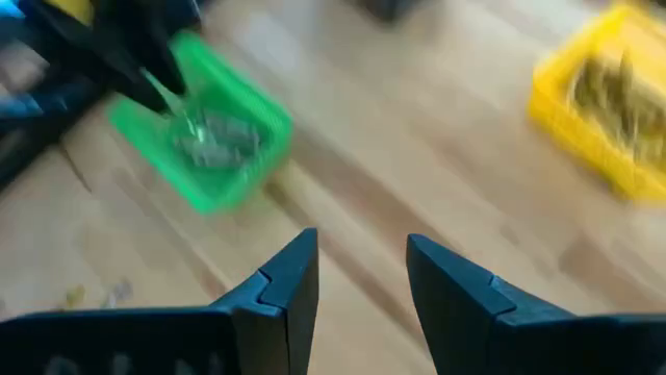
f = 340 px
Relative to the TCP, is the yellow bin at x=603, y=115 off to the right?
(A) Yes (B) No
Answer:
A
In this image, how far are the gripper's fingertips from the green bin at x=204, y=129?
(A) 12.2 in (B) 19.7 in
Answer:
A
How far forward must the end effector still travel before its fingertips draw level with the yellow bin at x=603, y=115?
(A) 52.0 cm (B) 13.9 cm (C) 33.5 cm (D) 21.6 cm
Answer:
D
